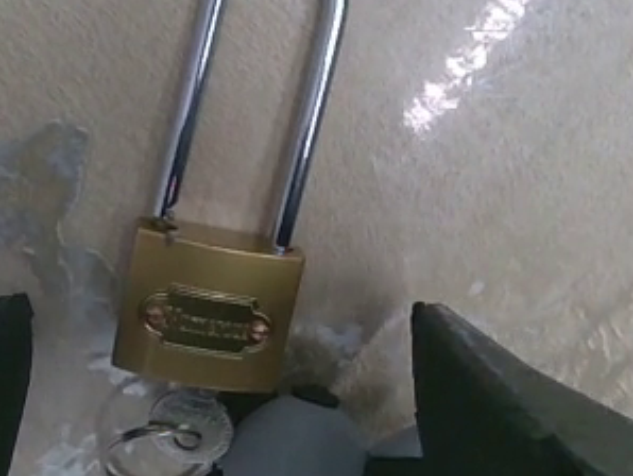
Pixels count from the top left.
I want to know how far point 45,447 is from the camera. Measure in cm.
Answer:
16.0
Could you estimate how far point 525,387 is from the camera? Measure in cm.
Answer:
10.4
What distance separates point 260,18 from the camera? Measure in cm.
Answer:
13.9
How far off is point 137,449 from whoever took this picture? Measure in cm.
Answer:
16.4
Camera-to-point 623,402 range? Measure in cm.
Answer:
18.4
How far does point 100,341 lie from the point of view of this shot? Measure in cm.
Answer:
15.4
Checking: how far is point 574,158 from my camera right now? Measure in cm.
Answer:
16.1
